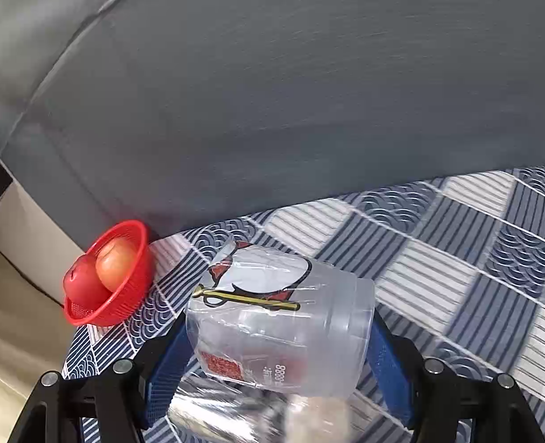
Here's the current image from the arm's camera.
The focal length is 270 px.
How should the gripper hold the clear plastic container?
Gently but firmly, without squashing it
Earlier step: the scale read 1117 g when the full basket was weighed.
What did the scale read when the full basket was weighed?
The scale read 1117 g.
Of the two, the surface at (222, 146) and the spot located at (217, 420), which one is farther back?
the surface at (222, 146)
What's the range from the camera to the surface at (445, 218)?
0.242 m
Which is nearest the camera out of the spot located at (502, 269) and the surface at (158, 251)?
the spot located at (502, 269)
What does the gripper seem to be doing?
Picking up or placing a clear plastic container
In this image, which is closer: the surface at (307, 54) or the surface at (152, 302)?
the surface at (307, 54)
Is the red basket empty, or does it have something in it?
It has round, fruit-like items in it
